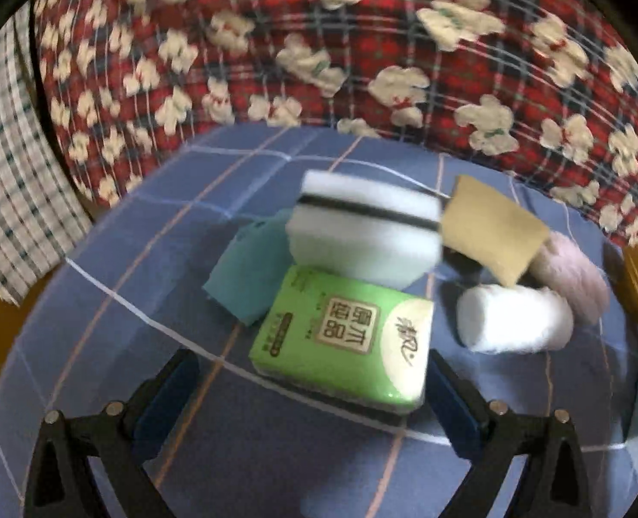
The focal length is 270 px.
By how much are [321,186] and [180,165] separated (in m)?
0.217

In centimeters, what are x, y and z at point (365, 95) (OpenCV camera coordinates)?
(5.0, -17.2, 23.5)

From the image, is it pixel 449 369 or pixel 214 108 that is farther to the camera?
pixel 214 108

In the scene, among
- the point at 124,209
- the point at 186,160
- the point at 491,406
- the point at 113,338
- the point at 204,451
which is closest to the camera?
the point at 491,406

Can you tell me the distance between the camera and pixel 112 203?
470mm

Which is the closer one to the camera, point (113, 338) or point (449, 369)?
point (449, 369)

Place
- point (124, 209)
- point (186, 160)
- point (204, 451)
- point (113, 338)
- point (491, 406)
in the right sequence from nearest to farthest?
point (491, 406), point (204, 451), point (113, 338), point (124, 209), point (186, 160)

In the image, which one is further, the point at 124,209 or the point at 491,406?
the point at 124,209

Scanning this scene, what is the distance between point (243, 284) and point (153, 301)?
0.061 meters

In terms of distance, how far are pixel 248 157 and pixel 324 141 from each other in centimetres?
8.3

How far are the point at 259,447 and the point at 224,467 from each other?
19 mm

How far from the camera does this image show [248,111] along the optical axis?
303 mm

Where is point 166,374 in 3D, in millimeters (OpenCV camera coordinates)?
(-55, 41, 77)

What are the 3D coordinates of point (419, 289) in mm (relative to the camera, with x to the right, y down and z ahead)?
(56, 16, 139)

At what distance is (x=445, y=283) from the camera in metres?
0.143

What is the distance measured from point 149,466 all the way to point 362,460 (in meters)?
0.097

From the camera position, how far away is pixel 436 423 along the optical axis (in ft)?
0.302

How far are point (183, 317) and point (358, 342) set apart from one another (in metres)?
0.092

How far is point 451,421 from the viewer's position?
70 mm

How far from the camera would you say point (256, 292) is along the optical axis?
0.393ft

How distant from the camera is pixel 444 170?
22.3 cm

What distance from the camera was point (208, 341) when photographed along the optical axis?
0.384ft

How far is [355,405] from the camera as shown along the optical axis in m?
0.100
